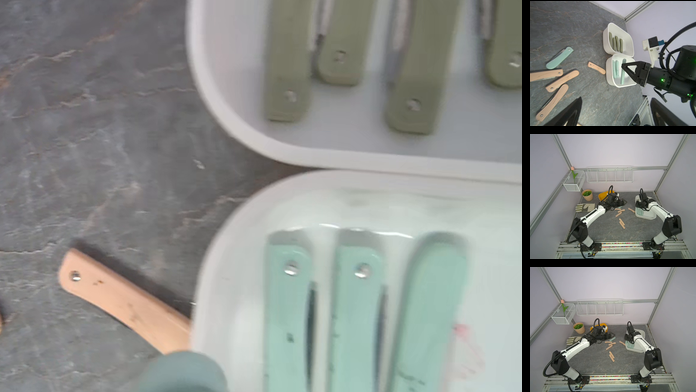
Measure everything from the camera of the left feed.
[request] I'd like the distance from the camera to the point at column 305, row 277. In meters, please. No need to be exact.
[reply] Roughly 0.21 meters.
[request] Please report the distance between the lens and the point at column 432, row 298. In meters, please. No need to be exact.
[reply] Roughly 0.21 meters.
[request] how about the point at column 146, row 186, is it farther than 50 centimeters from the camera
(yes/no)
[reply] No.
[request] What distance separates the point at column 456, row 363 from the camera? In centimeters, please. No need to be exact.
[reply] Roughly 22 centimeters.
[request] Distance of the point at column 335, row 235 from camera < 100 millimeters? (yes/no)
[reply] No.
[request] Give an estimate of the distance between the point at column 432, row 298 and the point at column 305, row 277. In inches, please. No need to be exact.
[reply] Roughly 2 inches.
